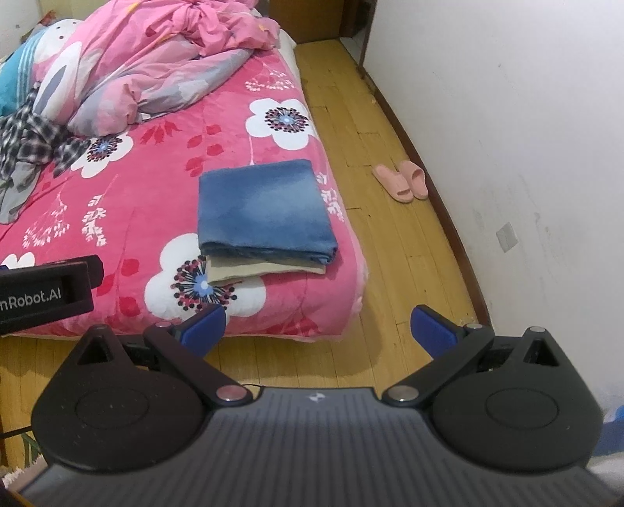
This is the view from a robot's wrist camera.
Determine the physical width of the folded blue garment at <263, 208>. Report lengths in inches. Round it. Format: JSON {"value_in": 9}
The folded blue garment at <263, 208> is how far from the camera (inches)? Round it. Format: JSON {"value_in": 20}
